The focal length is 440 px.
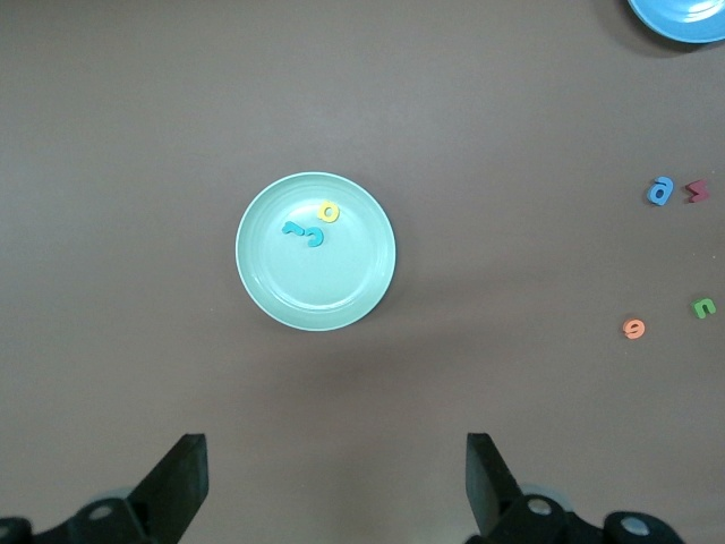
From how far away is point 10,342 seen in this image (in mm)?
591

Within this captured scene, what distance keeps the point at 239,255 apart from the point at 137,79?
24.8 cm

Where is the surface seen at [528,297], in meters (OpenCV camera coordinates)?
(0.214, 0.027, 0.577)

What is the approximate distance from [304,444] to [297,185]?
1.167 ft

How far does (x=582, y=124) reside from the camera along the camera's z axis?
0.54m

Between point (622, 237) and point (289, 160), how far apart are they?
0.44m

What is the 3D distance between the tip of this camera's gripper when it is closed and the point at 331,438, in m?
0.48

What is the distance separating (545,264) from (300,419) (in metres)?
0.39

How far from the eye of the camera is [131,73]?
20.92 inches

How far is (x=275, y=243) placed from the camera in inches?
21.98

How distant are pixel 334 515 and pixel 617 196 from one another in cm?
58.3

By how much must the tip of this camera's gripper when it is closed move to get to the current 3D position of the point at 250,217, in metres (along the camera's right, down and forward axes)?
(-0.131, -0.136, 0.376)

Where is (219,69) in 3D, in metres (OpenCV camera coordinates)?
(-0.179, -0.252, 0.530)

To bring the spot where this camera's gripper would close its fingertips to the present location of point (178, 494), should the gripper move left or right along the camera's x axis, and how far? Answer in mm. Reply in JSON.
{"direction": "left", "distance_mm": 44}

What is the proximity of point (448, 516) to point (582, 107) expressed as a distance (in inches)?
22.95

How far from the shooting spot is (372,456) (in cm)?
61.6

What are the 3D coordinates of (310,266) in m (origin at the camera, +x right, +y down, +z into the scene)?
(-0.070, -0.013, 0.563)

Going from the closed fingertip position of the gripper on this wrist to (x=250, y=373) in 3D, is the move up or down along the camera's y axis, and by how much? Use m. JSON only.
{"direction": "down", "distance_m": 0.069}

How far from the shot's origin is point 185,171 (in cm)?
55.1

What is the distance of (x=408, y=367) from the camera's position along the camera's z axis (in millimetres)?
594

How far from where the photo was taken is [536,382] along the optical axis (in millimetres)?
597

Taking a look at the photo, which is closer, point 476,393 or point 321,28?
point 321,28

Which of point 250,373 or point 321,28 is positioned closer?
point 321,28

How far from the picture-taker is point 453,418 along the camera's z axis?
606 millimetres
